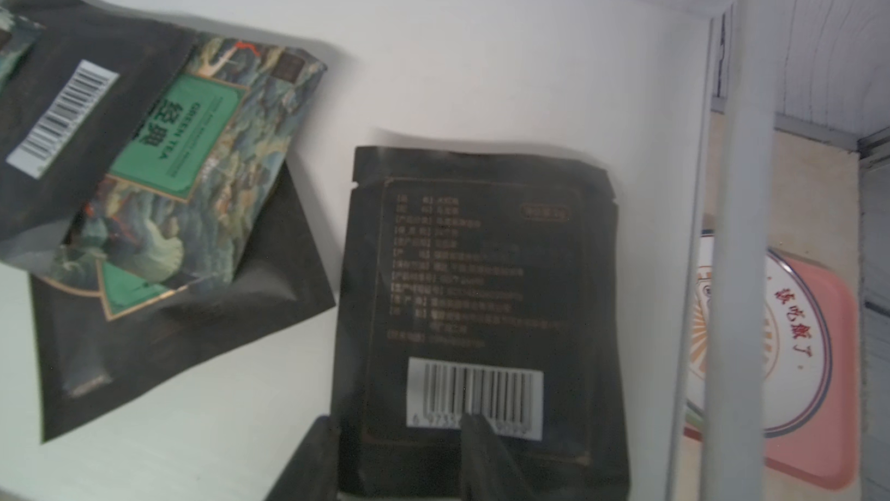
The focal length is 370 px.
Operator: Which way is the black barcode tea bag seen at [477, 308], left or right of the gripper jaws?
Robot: Going by the photo, right.
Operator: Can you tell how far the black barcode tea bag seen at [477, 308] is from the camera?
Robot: Estimated at 0.098 meters.
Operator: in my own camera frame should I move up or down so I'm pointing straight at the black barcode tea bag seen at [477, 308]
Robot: Needs to go up.
